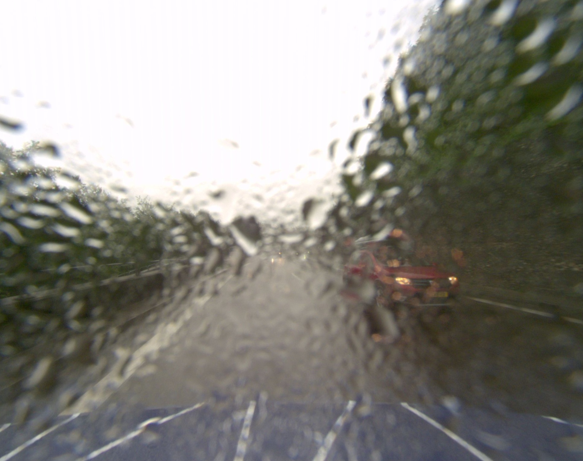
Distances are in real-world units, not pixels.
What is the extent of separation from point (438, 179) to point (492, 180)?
390 centimetres

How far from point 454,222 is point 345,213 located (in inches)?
824

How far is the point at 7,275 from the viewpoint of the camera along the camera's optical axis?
2227cm

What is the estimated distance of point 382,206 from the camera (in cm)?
2271

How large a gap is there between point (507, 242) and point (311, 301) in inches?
261

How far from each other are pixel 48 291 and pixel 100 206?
53.2 ft

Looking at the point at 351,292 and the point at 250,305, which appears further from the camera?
the point at 351,292

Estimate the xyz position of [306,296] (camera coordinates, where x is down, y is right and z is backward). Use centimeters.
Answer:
(234, 43, -1048)

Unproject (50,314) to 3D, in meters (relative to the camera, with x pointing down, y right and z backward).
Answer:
(1.35, -3.92, -4.21)

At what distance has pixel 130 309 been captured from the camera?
705cm

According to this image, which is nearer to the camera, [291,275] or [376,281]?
[376,281]

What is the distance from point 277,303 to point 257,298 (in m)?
1.23

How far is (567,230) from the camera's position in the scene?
8805 millimetres

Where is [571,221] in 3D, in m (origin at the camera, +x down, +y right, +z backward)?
(-0.16, 7.14, -8.74)

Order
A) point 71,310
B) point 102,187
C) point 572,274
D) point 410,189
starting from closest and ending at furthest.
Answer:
1. point 71,310
2. point 572,274
3. point 410,189
4. point 102,187

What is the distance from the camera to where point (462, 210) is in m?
13.4

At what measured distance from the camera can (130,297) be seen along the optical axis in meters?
7.09

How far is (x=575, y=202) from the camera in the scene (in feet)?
29.0

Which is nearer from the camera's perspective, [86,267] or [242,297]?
[242,297]

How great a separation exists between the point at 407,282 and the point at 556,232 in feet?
13.6

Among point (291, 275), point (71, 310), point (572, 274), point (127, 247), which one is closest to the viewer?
point (71, 310)

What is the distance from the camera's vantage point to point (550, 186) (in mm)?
9680

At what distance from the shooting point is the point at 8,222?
2233 cm
